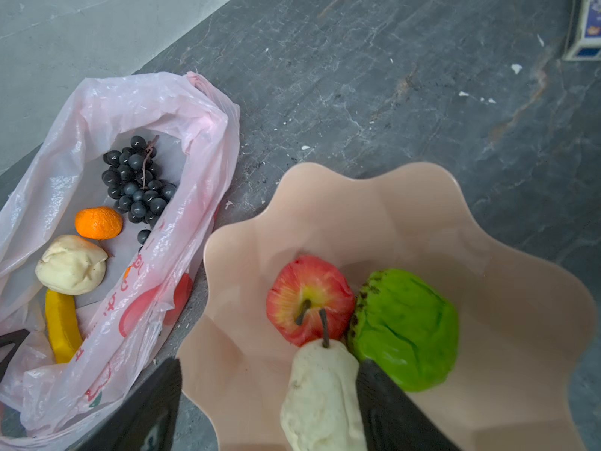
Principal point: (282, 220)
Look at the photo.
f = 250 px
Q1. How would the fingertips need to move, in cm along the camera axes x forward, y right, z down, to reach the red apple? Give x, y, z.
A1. [8.3, 2.9, -0.3]

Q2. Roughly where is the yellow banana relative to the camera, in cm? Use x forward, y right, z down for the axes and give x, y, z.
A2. [30.6, -25.2, 11.6]

